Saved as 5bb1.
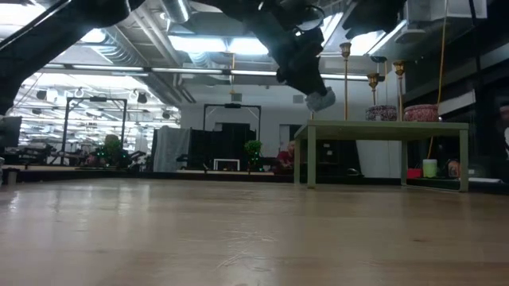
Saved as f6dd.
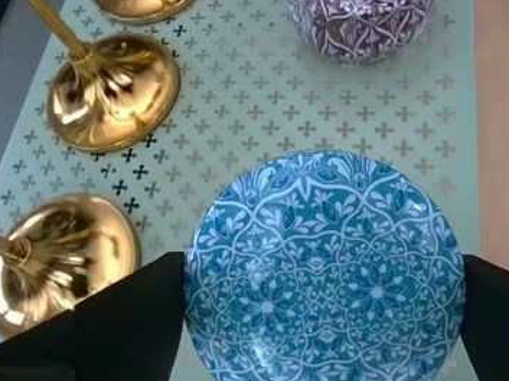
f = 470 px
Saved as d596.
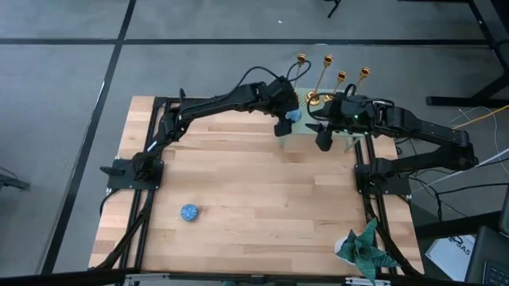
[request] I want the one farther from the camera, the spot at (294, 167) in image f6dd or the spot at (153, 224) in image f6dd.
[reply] the spot at (153, 224) in image f6dd
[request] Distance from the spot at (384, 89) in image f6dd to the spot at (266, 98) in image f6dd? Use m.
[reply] 0.051 m
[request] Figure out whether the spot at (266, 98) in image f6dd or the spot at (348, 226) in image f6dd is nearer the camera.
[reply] the spot at (348, 226) in image f6dd
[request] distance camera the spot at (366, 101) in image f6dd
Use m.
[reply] 0.195 m
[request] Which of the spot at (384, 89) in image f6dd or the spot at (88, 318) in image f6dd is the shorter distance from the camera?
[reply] the spot at (88, 318) in image f6dd
